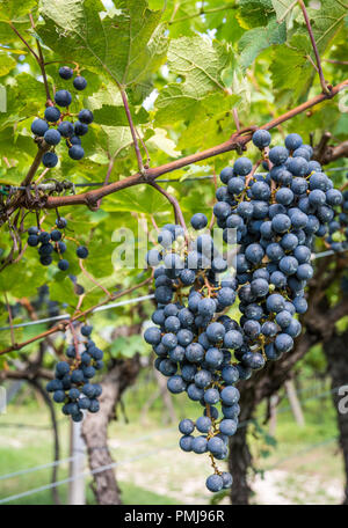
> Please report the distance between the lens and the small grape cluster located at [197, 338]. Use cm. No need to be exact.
54 cm
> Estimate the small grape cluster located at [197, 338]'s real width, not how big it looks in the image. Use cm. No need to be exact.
7 cm
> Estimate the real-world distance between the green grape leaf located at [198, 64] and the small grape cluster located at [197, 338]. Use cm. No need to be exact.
23 cm
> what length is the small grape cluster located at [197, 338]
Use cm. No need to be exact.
19 cm
